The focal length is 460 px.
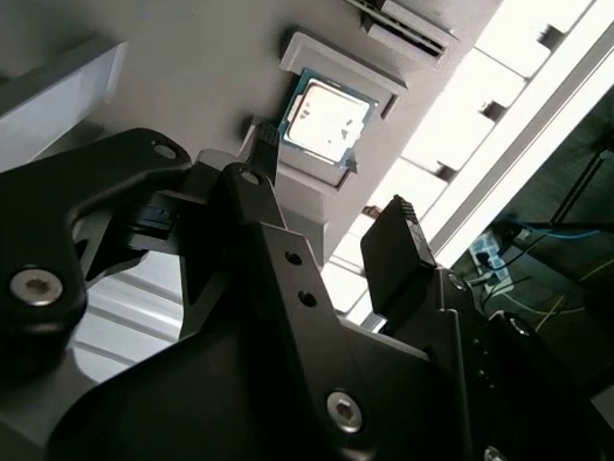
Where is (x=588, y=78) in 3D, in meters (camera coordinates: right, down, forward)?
(0.136, -0.073, 0.221)

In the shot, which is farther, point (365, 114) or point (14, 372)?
point (365, 114)

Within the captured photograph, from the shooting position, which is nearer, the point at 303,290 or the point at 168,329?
the point at 303,290

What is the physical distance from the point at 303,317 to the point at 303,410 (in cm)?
1.8

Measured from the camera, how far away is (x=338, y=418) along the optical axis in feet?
0.210

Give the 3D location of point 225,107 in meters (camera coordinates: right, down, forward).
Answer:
(-0.040, -0.061, 0.227)

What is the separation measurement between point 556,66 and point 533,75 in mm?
10

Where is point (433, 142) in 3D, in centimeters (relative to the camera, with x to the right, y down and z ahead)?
(6.6, -4.7, 24.3)

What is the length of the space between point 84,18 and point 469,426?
0.223m

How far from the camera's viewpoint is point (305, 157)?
0.231 metres

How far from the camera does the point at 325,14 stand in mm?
202

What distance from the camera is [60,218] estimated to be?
2.97 inches

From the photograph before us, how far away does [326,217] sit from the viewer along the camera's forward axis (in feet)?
0.859

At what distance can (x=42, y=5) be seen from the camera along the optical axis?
0.666 ft

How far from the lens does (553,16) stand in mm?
208

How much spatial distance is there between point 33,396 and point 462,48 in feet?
0.695

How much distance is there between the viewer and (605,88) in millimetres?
223

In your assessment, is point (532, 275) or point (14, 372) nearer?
point (14, 372)

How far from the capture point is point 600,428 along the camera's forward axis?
0.304 feet

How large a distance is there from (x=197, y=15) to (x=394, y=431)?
19.3 cm

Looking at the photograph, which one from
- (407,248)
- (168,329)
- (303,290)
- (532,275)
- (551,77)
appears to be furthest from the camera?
(532,275)

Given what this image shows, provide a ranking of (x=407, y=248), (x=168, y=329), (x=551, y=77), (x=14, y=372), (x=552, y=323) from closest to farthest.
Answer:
(x=14, y=372) → (x=407, y=248) → (x=551, y=77) → (x=168, y=329) → (x=552, y=323)

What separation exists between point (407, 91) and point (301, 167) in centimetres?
6.3
